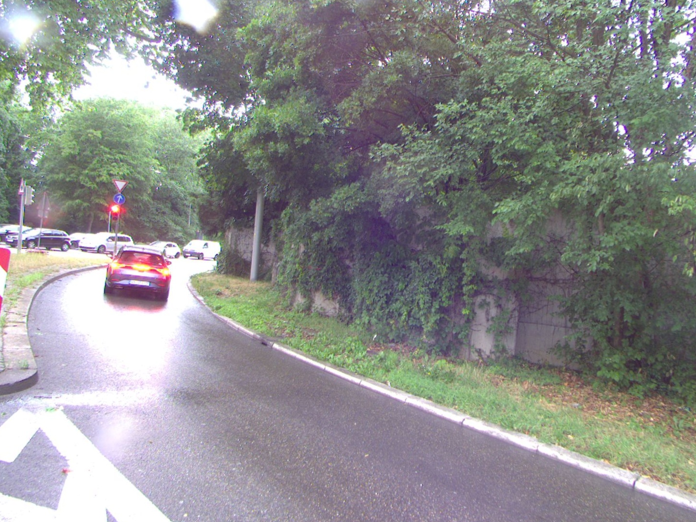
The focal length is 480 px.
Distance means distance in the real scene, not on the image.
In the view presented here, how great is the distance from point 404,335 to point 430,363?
1630 mm

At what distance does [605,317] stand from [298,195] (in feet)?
22.3

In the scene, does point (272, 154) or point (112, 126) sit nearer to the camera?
point (272, 154)

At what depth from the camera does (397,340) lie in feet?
32.3

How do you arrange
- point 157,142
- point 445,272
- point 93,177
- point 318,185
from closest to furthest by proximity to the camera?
point 445,272, point 318,185, point 93,177, point 157,142

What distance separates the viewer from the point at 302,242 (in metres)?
13.9

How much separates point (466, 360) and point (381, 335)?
72.8 inches

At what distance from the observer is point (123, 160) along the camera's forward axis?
57363 mm

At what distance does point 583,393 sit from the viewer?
700cm

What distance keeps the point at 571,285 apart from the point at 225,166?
1617 centimetres

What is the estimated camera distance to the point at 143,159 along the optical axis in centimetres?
5861

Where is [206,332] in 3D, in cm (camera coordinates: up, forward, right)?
(-150, 1063, -307)

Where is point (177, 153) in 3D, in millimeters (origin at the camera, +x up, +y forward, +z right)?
(14397, 69290, -23622)

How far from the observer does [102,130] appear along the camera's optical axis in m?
56.7

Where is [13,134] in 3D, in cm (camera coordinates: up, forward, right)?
(1267, 5349, -3487)

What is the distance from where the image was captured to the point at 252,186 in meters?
22.1

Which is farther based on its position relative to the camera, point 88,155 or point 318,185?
point 88,155

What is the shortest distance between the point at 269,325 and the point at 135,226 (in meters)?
61.4

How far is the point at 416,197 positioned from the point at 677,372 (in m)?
4.96

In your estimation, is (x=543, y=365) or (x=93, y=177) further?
(x=93, y=177)

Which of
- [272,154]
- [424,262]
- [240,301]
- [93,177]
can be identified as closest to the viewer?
[424,262]

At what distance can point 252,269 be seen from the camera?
25434 millimetres

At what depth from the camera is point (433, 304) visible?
9.15 m
